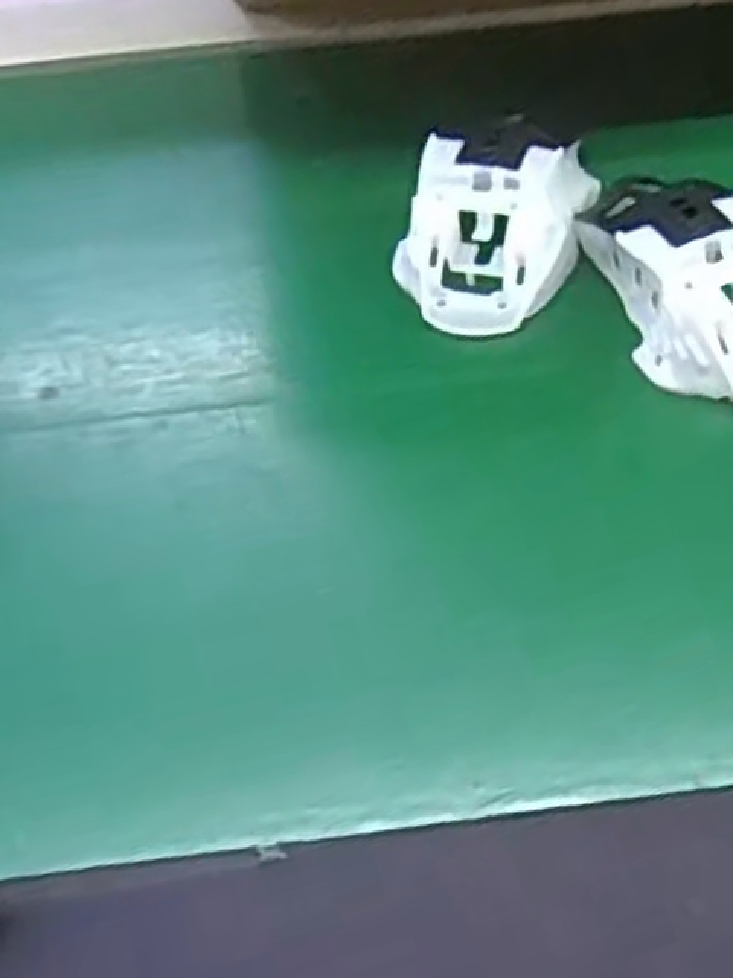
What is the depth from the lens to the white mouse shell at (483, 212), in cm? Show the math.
Edge pixels: (522, 116), (448, 333)
Real size across the line of sight ≈ 8.9 cm
Apparent size = √((522 - 448)² + (333 - 116)²) = 229 px
Focal length ≈ 1180 px
Depth = focal length × real size / apparent size = 1180 × 8.9 / 229 = 45.9 cm
